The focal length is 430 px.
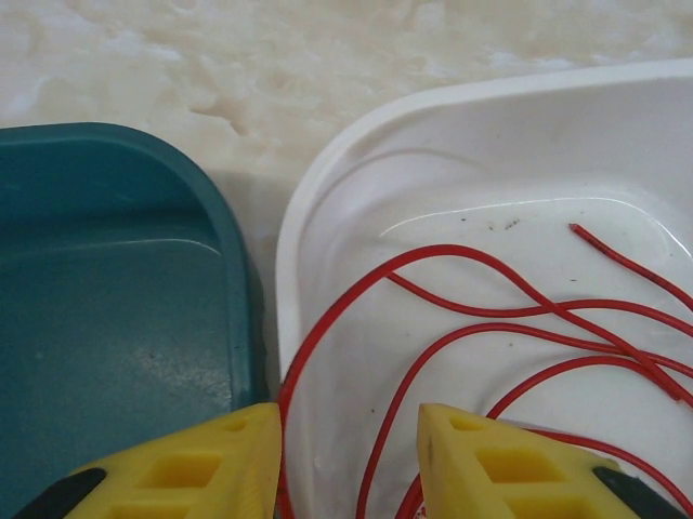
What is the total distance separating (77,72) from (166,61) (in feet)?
0.14

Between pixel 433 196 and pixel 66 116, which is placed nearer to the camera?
pixel 433 196

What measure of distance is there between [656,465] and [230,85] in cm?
22.8

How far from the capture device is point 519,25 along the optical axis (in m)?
0.19

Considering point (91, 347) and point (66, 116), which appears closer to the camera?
point (91, 347)

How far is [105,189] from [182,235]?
34mm

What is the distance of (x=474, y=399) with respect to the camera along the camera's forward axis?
0.16m

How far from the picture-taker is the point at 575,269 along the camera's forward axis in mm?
164

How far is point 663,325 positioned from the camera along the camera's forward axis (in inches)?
6.15

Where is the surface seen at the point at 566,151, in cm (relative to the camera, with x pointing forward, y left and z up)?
(14.4, -7.5, 3.8)

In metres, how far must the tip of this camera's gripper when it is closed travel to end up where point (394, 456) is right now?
0.07

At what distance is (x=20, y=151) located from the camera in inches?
4.84

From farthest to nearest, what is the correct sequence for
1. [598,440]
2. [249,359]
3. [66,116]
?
[66,116], [598,440], [249,359]

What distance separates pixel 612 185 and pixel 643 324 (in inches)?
2.12

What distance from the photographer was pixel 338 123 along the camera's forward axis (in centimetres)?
18.5

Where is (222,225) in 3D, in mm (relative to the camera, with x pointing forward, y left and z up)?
(112, 33, 10)

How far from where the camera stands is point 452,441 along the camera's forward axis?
7.2 centimetres

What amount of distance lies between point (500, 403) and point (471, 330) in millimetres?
29

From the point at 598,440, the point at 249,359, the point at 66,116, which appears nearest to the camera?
the point at 249,359

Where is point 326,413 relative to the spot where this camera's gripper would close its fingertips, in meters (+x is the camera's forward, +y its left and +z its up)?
(0.058, 0.008, -0.018)

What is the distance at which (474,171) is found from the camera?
153 millimetres

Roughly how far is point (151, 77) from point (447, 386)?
18.7 cm

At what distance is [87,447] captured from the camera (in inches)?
6.51

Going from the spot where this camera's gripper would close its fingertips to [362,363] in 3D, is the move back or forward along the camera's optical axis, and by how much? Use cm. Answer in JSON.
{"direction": "forward", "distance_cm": 6.7}

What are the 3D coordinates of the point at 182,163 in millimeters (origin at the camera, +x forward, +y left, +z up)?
(115, 45, 27)

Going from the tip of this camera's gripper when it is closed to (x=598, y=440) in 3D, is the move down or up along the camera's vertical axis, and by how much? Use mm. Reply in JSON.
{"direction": "down", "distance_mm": 29}

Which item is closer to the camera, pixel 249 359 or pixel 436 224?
pixel 249 359
